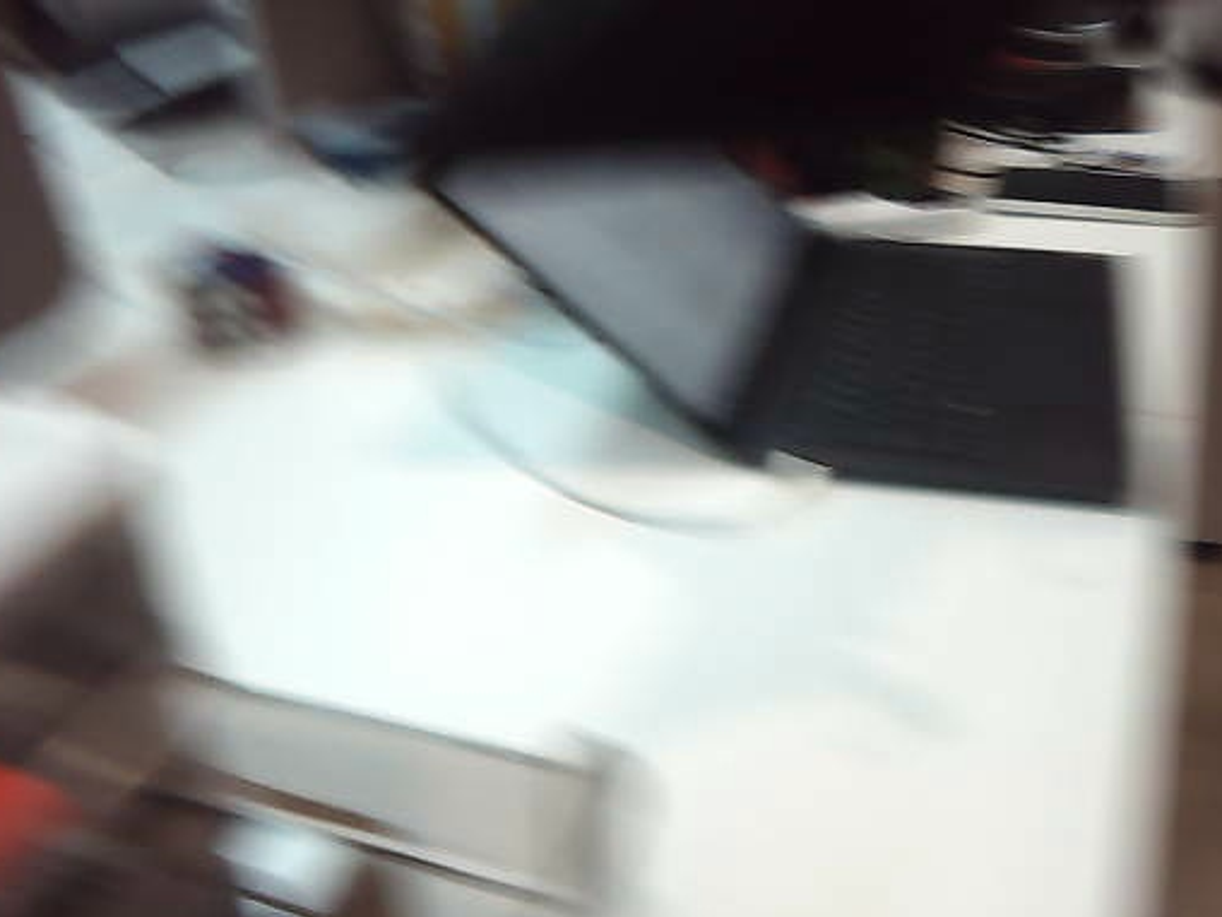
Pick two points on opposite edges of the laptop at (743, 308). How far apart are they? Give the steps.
True span ≈ 37.0 cm
Edges: (490, 239), (1119, 411)
Apparent span = √((1119 - 490)² + (411 - 239)²) = 652 px
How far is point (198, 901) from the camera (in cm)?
24.0
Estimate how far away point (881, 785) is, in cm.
44.1
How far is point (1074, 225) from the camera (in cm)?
86.9
